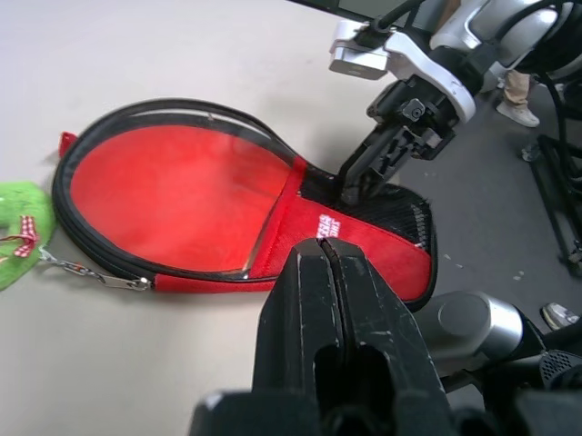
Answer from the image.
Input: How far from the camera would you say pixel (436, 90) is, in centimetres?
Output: Estimated at 23.5 cm.
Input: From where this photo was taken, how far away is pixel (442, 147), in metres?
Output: 0.254 m from the camera.
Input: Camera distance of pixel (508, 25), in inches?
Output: The depth is 9.6 in.
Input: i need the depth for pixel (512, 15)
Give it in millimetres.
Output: Approximately 243 mm.
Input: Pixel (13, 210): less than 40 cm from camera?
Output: Yes.
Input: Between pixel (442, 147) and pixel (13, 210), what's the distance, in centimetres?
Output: It's about 27.9 cm.
